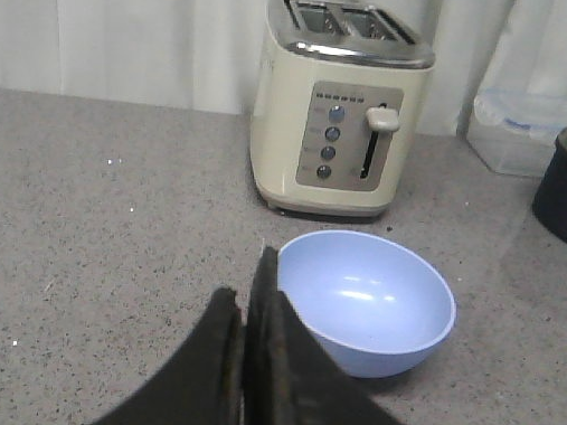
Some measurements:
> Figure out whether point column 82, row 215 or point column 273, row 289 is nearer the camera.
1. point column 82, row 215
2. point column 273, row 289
2.
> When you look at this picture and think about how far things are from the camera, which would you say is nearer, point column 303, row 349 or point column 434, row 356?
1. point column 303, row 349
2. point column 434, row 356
1.
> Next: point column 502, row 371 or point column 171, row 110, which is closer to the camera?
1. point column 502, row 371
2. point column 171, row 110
1.
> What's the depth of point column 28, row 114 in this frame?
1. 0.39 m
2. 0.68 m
2.
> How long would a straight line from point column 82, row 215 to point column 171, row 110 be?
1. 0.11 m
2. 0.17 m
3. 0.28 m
3.
